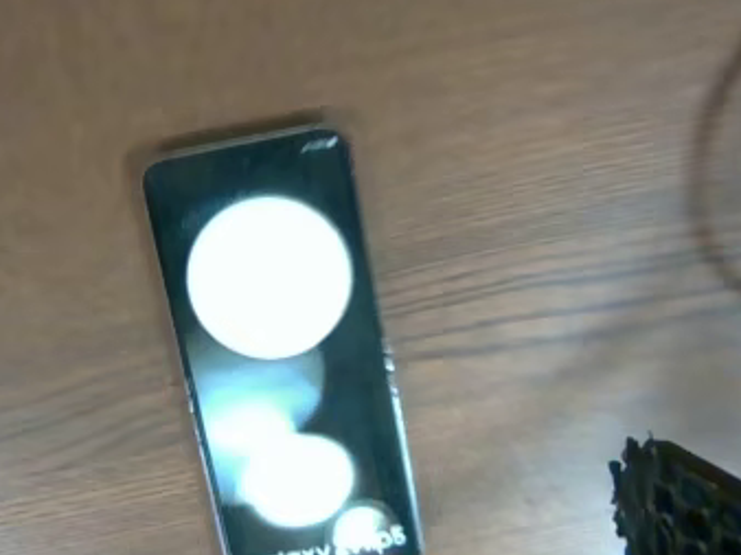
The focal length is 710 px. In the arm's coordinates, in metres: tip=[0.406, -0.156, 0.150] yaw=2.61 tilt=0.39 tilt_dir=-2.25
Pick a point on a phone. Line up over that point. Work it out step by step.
Phone: pixel (251, 196)
Where the gripper would land: (274, 288)
Error right in the picture ≈ -0.008 m
Error up in the picture ≈ 0.031 m
Picture right, in the arm's axes = (cos(yaw), sin(yaw)) = (cos(2.61), sin(2.61)) = (-0.862, 0.507)
Picture up, in the arm's axes = (-sin(yaw), cos(yaw)) = (-0.507, -0.862)
Move = error right * picture right + error up * picture up = -0.008 * (-0.862, 0.507) + 0.031 * (-0.507, -0.862) = (-0.009, -0.031) m
New position = tip + move = (0.406, -0.156) + (-0.009, -0.031) = (0.397, -0.187) m
Distance to move = sqrt((-0.009)^2 + (-0.031)^2) = 0.032 m
Lined up already (within 0.02 m)? 0.032 >= 0.02, so no
